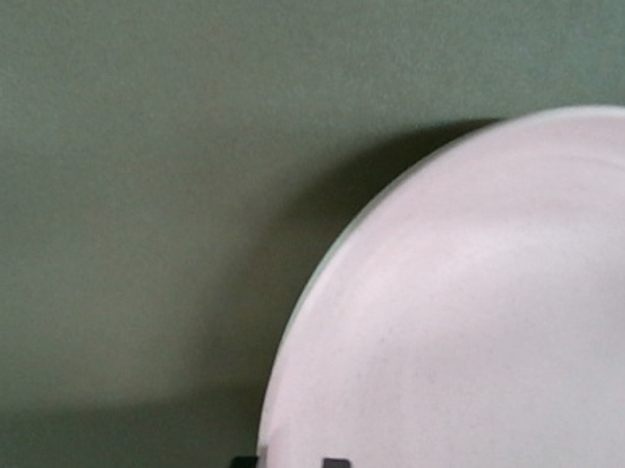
the surface at [23, 193] → the surface at [310, 190] length	8.2 centimetres
line length the surface at [337, 120] to the surface at [405, 127]	2.2 centimetres
estimated depth of the surface at [337, 120]	19.5 centimetres
range to the surface at [153, 88]	18.3 centimetres
camera depth of the surface at [405, 127]	19.9 centimetres
the surface at [520, 457] or the surface at [75, 159] farther away	the surface at [520, 457]
the surface at [23, 193] observed depth	18.0 centimetres
the surface at [310, 190] depth	19.6 centimetres
